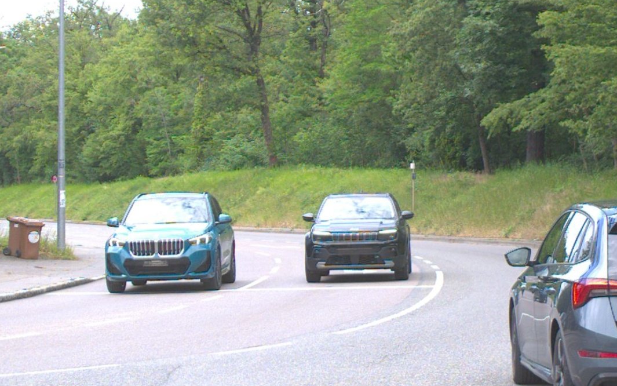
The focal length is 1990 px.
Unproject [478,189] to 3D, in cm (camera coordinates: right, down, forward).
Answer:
(592, -11, 6951)

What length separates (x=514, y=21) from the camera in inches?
2645

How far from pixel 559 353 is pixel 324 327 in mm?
9174

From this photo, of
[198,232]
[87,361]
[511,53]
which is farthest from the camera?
[511,53]

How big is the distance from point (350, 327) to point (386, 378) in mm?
6557

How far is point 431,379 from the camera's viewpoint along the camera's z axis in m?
16.1

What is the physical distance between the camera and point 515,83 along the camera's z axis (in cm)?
6827

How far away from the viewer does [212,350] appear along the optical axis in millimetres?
19212

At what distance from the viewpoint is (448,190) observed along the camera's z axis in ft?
231

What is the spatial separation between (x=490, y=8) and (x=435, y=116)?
308 inches

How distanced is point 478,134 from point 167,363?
60.9m

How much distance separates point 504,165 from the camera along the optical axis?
75155mm

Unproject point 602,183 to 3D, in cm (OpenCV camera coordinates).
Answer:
(835, -27, 5667)

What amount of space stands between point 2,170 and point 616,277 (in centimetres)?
3732

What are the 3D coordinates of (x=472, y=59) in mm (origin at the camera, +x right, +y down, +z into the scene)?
(6068, -4891, 73614)

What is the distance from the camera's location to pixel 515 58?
6795 cm

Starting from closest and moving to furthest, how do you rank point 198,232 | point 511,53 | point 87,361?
point 87,361, point 198,232, point 511,53

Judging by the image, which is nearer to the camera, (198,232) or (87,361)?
(87,361)

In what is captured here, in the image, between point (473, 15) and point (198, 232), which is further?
point (473, 15)

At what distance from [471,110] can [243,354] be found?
5995 cm

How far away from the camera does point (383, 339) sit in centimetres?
2068

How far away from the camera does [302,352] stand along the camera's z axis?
1910 cm

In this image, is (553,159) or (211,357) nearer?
(211,357)
